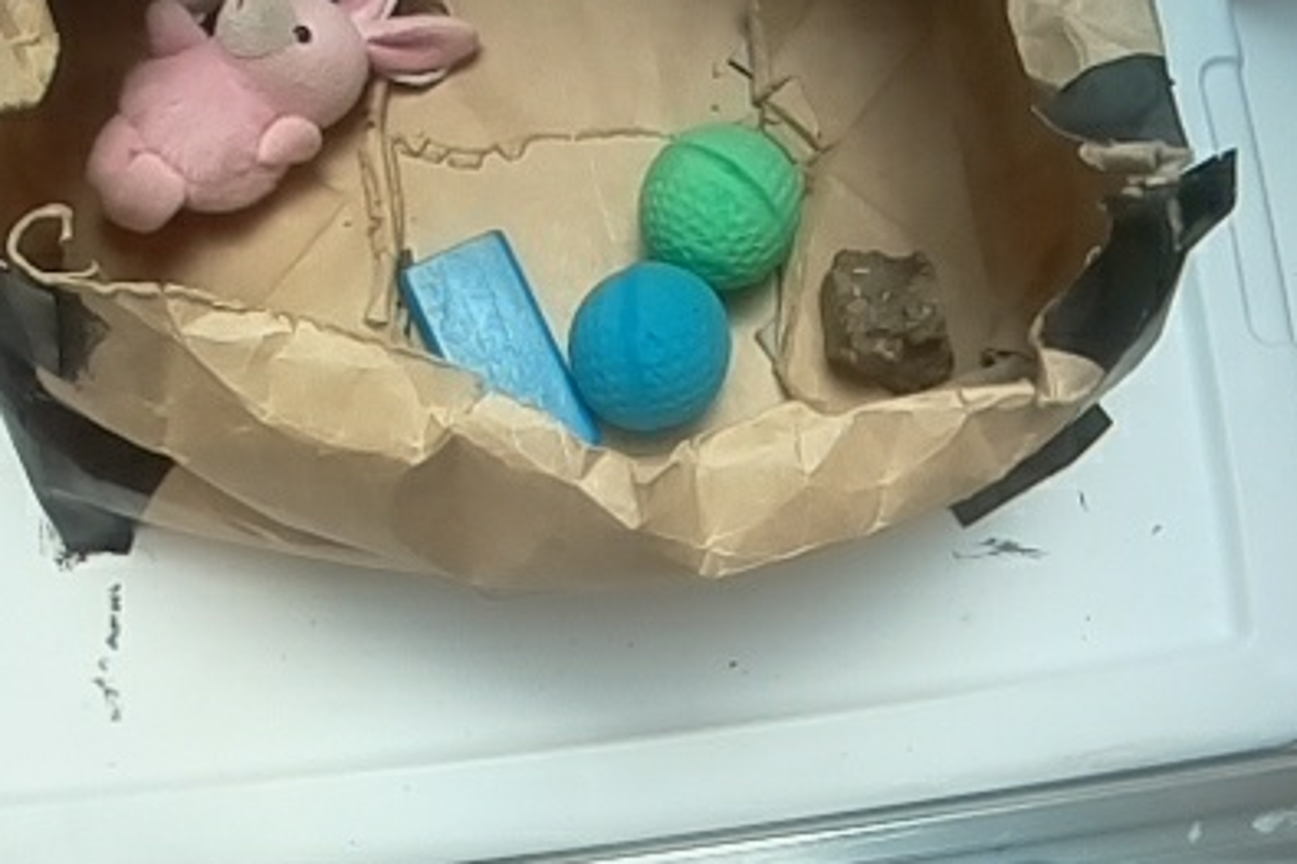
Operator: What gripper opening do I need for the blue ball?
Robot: ~4.1 centimeters
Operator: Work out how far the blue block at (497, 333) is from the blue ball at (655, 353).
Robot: ~4.2 centimeters
